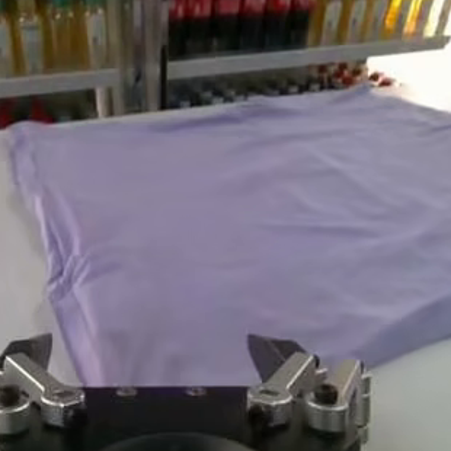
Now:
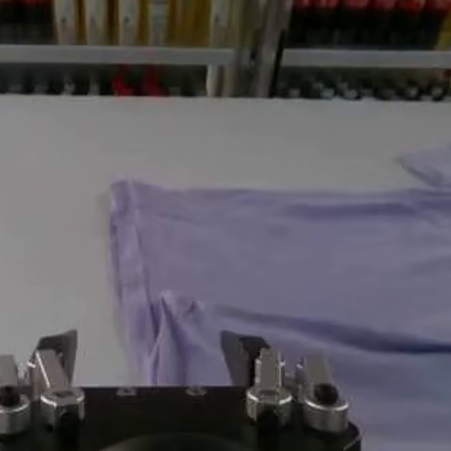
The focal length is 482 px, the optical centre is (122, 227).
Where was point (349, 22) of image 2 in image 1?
[225, 30]
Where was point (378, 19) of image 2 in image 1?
[251, 24]
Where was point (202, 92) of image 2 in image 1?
[94, 114]
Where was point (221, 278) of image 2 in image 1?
[152, 344]
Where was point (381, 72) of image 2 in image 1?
[262, 75]
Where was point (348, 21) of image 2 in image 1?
[223, 28]
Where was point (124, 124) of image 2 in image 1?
[5, 163]
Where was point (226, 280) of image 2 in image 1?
[158, 345]
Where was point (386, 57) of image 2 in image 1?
[265, 59]
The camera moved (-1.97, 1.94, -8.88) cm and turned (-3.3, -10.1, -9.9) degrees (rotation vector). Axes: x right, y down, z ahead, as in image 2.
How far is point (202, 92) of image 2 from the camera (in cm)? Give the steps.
In image 1: (94, 114)
Lens distortion: small
Corrected for the turn = (94, 114) rotated by (3.3, 10.1, 9.9) degrees = (202, 87)
Disparity in y = 87 − 92 = -5 px, too small to triangulate
Estimated depth ≈ 132.9 cm
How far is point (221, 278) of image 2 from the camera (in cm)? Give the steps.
In image 1: (152, 344)
Lens distortion: small
Corrected for the turn = (152, 344) rotated by (3.3, 10.1, 9.9) degrees = (219, 328)
Disparity in y = 328 − 278 = 50 px
Pixels from centre = 328 − 227 = 101 px
Depth = (focal length × move down − pixels from centre × move ahead) ÷ disparity = (482 × 1.94 − 101 × (-8.88)) ÷ 50 = (935.08 − (-896.88)) ÷ 50 = 1831.96 ÷ 50 = 36.6 cm
